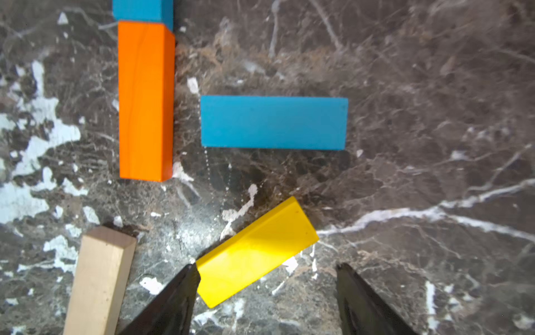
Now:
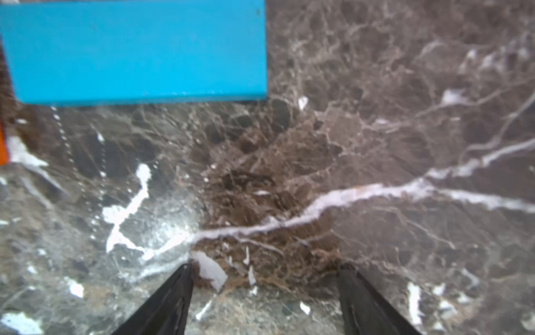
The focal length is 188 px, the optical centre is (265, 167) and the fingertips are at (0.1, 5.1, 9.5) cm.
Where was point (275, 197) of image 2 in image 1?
[336, 212]
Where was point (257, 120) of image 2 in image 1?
[329, 162]
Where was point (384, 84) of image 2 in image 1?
[413, 144]
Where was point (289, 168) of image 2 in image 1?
[347, 193]
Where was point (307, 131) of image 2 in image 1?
[361, 170]
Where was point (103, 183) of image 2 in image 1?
[226, 194]
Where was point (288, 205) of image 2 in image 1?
[344, 218]
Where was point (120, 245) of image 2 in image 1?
[229, 236]
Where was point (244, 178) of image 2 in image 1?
[317, 197]
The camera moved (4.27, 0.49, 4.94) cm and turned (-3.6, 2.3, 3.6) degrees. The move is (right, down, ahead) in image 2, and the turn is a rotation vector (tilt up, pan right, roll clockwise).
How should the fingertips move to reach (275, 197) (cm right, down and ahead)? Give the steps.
Match in image 1: (336, 212)
Lens distortion: small
Corrected for the turn = (336, 212) rotated by (3.6, -2.3, -3.6) degrees = (329, 195)
Shift in x = 329 - 275 = 54 px
Pixels from centre = 329 - 265 = 64 px
Depth = (focal length * move right - pixels from centre * move ahead) / shift = (188 * 4.27 - 64 * 4.94) / 54 = (802.76 - 316.16) / 54 = 486.6 / 54 = 9.0 cm
Right of the camera = (x - centre x) * depth / focal length = (275 - 265) * 9.0 / 188 = 0.5 cm
Down from the camera = (y - centre y) * depth / focal length = (197 - 167) * 9.0 / 188 = 1.4 cm
From the fingertips = (right, down, depth) - fingertips = (0.5, 1.4, 9.0) - (0.1, 5.1, 9.5) = (0.4, -3.7, -0.5) cm
Between the fingers? no
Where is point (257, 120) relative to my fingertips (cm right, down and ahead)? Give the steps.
Match in image 1: (329, 162)
Lens distortion: small
Corrected for the turn = (329, 162) rotated by (3.6, -2.3, -3.6) degrees = (320, 147)
Shift in x = 320 - 257 = 63 px
Pixels from centre = 320 - 265 = 55 px
Depth = (focal length * move right - pixels from centre * move ahead) / shift = (188 * 4.27 - 55 * 4.94) / 63 = (802.76 - 271.7) / 63 = 531.06 / 63 = 8.4 cm
Right of the camera = (x - centre x) * depth / focal length = (257 - 265) * 8.4 / 188 = -0.4 cm
Down from the camera = (y - centre y) * depth / focal length = (120 - 167) * 8.4 / 188 = -2.1 cm
From the fingertips = (right, down, depth) - fingertips = (-0.4, -2.1, 8.4) - (0.1, 5.1, 9.5) = (-0.5, -7.2, -1.1) cm
Between the fingers? no
